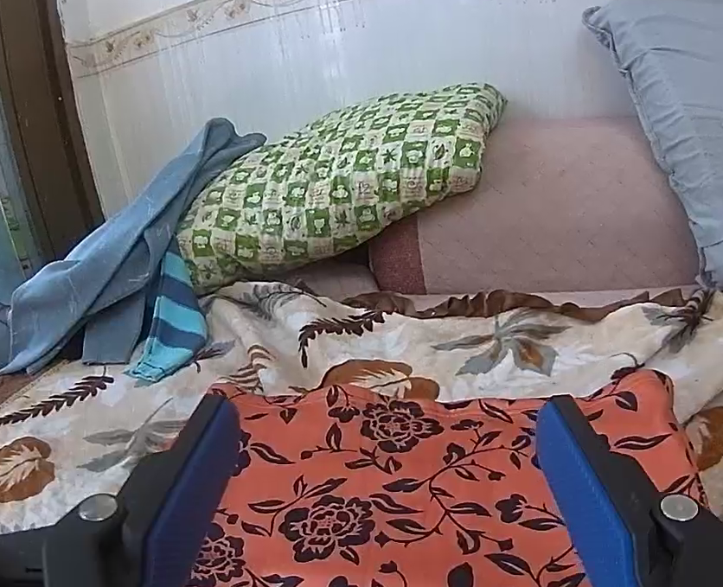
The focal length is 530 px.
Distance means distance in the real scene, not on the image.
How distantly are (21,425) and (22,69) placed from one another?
971 millimetres

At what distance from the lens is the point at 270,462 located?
0.463 m

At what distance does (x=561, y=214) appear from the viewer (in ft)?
2.493

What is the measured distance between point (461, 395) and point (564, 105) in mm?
694

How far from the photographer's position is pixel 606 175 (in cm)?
74.5

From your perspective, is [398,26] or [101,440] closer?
[101,440]

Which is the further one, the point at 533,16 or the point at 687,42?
the point at 533,16

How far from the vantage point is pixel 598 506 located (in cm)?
7.8

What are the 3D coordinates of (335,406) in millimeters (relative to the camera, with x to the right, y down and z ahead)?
(-25, 111, 513)

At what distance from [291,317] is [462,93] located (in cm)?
50.8

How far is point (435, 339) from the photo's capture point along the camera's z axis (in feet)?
2.226

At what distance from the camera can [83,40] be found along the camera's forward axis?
122.1 cm

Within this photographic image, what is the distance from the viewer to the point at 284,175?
83.4 centimetres

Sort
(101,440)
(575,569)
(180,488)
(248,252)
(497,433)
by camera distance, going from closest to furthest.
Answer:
(180,488) → (575,569) → (497,433) → (101,440) → (248,252)

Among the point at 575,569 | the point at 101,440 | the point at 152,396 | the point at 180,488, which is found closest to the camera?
the point at 180,488

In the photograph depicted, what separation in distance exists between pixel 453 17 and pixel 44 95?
1049mm

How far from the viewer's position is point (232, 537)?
39.3cm

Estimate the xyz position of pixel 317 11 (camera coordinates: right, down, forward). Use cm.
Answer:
(-10.1, -61.3, 104.3)

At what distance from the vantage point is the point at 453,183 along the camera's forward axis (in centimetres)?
76.4

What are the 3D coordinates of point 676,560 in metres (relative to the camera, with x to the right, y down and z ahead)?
(0.046, 0.041, 0.062)

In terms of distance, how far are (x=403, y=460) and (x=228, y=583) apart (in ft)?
0.594

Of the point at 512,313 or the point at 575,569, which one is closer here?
the point at 575,569

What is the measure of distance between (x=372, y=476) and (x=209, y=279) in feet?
1.675
